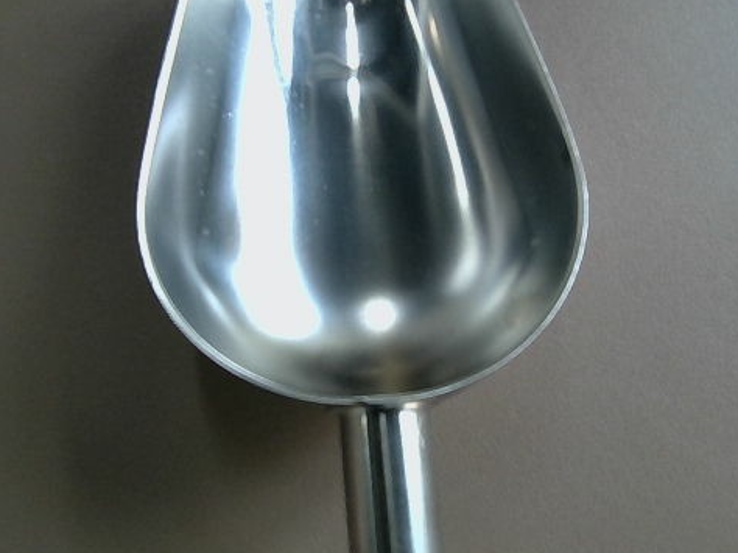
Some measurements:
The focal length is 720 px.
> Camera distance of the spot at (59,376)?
Around 189 millimeters.
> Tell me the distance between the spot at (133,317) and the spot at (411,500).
Around 95 millimeters.
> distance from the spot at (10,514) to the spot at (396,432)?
Around 111 millimeters.
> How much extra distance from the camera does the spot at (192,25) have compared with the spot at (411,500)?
Around 37 millimeters.
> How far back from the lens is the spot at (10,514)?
Around 183 millimeters.
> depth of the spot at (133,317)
Around 192 millimeters.
